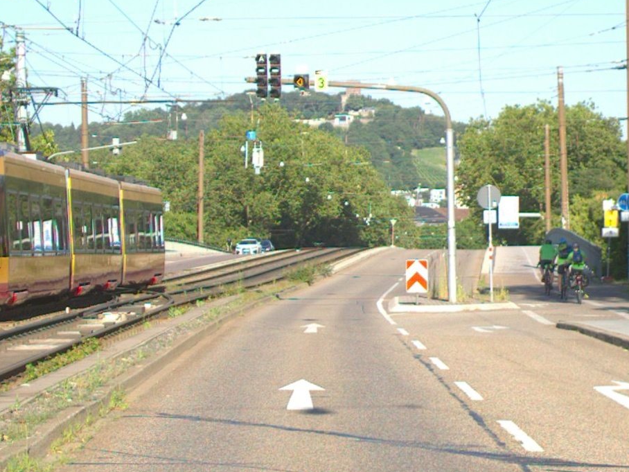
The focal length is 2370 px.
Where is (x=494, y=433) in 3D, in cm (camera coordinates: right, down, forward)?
(146, 159, 1920)

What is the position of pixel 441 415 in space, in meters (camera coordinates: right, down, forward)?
(1.12, 1.57, 20.91)

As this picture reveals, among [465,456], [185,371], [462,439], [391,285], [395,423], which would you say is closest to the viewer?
[465,456]

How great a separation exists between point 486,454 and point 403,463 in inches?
42.4

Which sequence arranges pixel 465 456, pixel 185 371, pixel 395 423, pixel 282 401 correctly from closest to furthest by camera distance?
pixel 465 456
pixel 395 423
pixel 282 401
pixel 185 371

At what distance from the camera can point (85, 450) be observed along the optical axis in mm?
17590

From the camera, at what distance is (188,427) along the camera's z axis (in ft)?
65.2

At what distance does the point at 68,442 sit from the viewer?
17634 millimetres

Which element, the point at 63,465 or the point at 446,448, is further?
the point at 446,448

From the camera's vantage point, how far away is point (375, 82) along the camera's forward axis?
58387 mm

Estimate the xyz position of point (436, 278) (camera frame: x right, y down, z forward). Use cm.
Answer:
(290, 100, 5649)

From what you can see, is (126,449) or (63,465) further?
(126,449)

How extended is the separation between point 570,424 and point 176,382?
7.02m

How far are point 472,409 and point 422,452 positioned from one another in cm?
438

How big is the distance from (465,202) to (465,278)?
4.43 m

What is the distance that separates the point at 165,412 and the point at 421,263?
114ft

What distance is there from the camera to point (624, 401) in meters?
23.1

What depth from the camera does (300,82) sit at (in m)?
58.0

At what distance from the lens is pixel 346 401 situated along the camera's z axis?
22.9m

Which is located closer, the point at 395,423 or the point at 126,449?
the point at 126,449

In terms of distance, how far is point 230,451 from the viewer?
17.6 m

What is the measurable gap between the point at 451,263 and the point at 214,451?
38686 millimetres

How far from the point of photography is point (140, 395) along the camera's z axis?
2265 centimetres
